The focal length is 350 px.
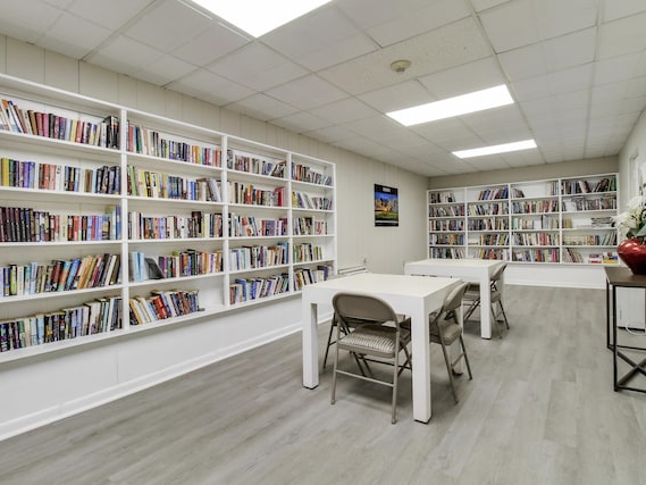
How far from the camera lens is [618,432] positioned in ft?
6.81

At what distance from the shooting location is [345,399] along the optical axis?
2.56 meters

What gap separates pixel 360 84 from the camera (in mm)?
3278

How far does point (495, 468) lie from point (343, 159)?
4.70 m

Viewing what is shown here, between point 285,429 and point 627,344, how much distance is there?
3.64 metres

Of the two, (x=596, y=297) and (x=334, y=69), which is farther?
(x=596, y=297)

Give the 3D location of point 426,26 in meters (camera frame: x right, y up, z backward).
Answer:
(0.70, 1.46, -2.38)

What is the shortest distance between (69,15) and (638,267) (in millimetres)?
4348

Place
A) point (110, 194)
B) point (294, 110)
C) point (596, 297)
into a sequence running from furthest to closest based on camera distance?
point (596, 297)
point (294, 110)
point (110, 194)

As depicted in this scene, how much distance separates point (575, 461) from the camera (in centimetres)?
182

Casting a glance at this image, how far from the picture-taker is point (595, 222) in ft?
22.9

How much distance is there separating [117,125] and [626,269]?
4.55 metres

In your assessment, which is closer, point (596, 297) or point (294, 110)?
point (294, 110)

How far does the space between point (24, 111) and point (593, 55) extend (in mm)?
4227

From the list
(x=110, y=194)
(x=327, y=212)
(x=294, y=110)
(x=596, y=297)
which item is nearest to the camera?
(x=110, y=194)

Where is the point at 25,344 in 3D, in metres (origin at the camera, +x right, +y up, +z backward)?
(-1.98, -0.68, -2.30)

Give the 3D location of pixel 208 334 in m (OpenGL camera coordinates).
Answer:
(-1.12, -0.90, -3.40)

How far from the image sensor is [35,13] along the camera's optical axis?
213 cm

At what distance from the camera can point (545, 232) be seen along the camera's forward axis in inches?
294

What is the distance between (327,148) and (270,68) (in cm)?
249

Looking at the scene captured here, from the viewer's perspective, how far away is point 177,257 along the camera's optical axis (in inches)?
125

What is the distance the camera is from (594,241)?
694 cm

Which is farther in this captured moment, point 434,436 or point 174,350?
point 174,350
